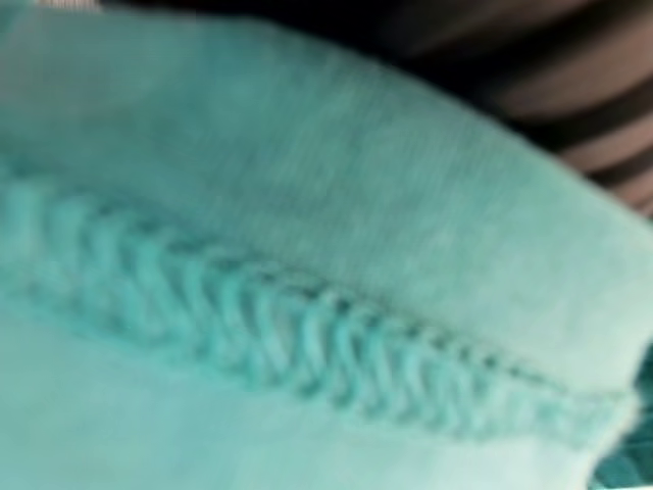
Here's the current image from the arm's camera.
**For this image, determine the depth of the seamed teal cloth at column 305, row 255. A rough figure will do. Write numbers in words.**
fifty-eight millimetres

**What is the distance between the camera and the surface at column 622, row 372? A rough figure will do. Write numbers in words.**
sixty-nine millimetres

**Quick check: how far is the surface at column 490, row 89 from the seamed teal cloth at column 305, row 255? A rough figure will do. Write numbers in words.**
sixty millimetres

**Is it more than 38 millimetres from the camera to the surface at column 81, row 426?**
yes

